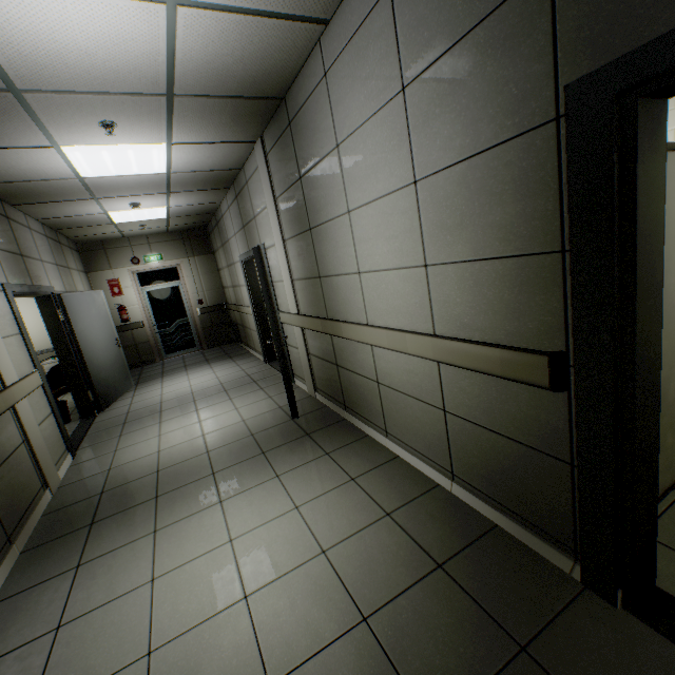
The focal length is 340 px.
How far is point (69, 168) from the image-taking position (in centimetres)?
377

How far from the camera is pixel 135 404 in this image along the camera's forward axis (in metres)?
5.88

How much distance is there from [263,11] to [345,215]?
1.33 meters

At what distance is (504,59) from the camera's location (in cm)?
137

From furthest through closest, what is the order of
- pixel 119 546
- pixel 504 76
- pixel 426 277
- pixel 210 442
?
1. pixel 210 442
2. pixel 119 546
3. pixel 426 277
4. pixel 504 76

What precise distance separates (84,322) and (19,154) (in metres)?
3.20

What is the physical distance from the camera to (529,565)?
180cm

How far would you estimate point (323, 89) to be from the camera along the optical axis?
2.56 m

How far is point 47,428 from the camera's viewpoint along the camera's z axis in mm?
3789

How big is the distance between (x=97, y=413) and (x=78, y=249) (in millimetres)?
4645

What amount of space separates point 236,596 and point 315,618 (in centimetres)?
51

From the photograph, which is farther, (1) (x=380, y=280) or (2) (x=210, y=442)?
(2) (x=210, y=442)

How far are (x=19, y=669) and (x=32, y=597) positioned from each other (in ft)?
1.82

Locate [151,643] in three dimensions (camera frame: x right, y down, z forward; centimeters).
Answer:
(-98, 161, 177)

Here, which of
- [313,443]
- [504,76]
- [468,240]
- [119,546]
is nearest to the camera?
[504,76]

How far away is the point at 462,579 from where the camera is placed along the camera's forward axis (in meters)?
1.80

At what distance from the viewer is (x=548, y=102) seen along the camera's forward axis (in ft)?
4.16

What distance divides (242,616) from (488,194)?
8.24ft

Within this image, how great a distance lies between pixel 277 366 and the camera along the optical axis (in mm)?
6438

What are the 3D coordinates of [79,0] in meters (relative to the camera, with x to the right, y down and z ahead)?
(-1.34, -1.75, 1.75)

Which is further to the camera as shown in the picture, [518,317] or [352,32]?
[352,32]

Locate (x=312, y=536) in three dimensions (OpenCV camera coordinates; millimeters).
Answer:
(-167, 1340, 2275)
